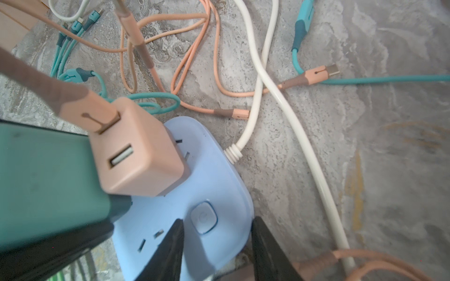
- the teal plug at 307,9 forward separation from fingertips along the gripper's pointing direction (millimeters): 93
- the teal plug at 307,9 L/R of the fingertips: right
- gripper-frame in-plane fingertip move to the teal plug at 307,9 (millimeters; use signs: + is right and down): (77, -116)
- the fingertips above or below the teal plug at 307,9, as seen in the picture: below
